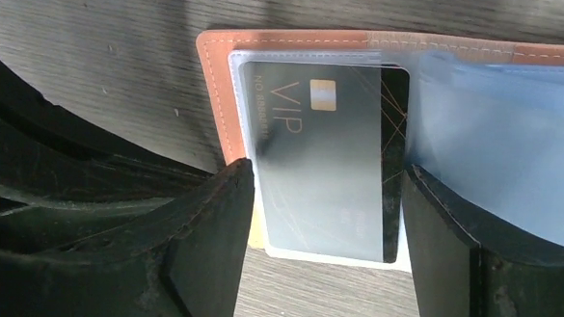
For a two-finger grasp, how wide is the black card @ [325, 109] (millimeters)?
55 mm
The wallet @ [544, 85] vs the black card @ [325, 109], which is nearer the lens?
the wallet
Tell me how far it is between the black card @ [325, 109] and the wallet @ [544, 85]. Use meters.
0.066 m
